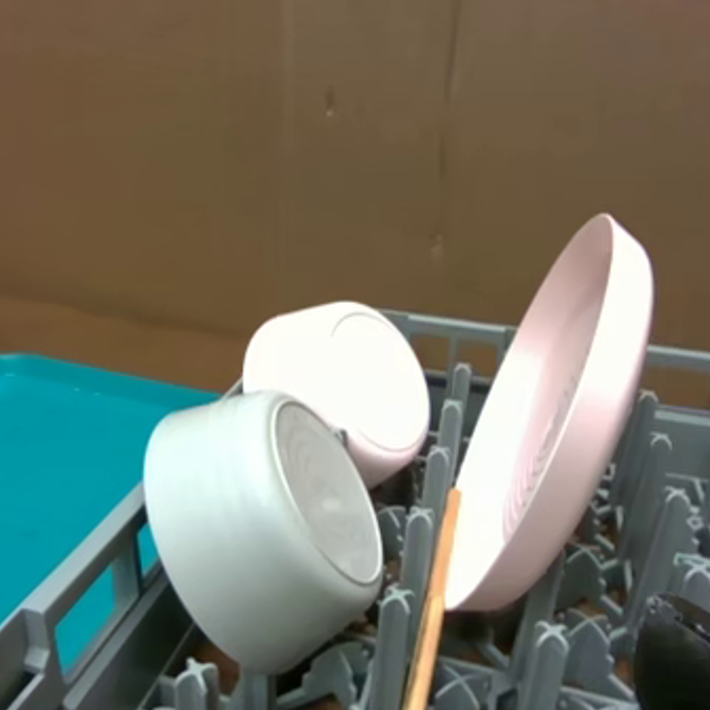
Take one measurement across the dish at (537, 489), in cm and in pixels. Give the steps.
Actual span: about 15.2 cm
Edge pixels: (473, 610), (627, 235)
Span in the image = sqrt((627 - 473)^2 + (610 - 235)^2) = 405 px
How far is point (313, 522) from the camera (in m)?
0.252
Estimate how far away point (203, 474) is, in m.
0.251
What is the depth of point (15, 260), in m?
0.814
